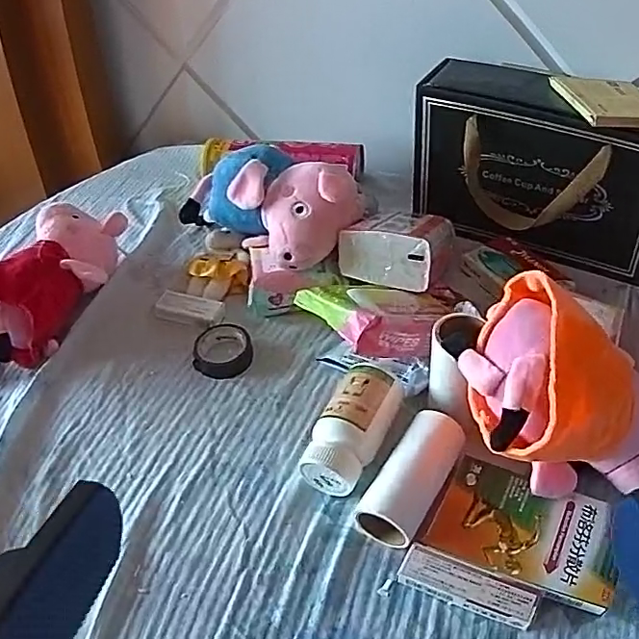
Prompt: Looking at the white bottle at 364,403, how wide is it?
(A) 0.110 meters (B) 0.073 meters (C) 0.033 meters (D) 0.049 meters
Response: (D) 0.049 meters

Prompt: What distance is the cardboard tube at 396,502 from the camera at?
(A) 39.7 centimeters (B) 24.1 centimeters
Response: (A) 39.7 centimeters

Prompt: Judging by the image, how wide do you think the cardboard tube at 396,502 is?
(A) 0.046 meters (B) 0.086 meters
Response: (A) 0.046 meters

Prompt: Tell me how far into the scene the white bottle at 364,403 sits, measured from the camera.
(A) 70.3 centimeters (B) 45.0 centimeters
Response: (B) 45.0 centimeters

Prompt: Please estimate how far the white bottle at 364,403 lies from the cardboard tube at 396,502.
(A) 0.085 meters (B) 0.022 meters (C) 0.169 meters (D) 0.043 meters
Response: (A) 0.085 meters

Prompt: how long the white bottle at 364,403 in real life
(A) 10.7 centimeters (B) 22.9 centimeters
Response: (A) 10.7 centimeters

